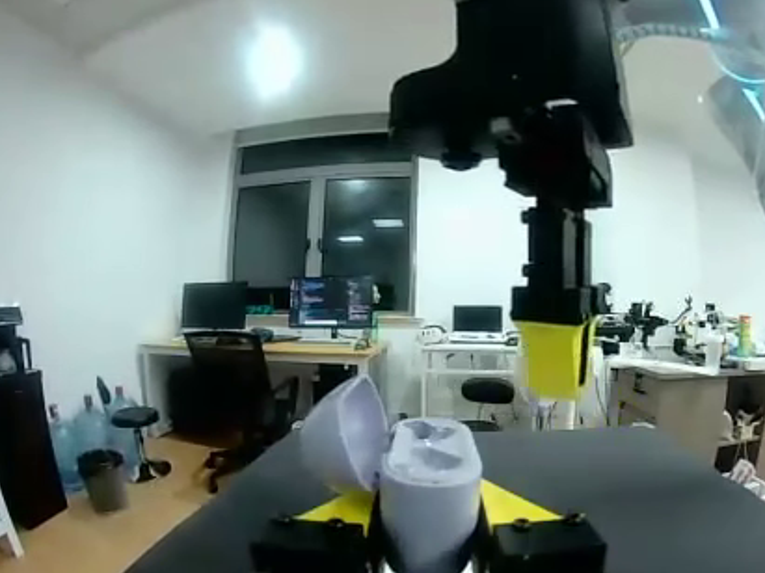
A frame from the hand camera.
1. I'm curious how wide the lid @ column 345, row 430 is. (Unit: centimeters)
2.5 cm
2. Distance of the lid @ column 345, row 430 from the lens in centimeters?
10.1 cm
